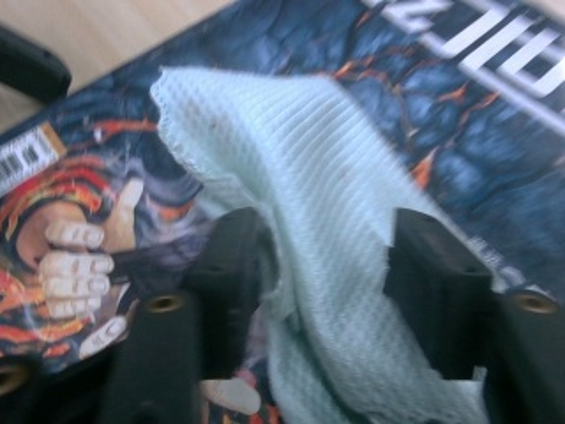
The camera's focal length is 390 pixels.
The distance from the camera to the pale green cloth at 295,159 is 9.7 centimeters.
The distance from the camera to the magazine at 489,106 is 14.9 centimeters.
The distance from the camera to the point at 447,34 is 16.6 centimeters.
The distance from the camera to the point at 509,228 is 12.7 centimeters.
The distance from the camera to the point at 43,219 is 13.7 centimeters.
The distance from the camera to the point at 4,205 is 14.0 centimeters.
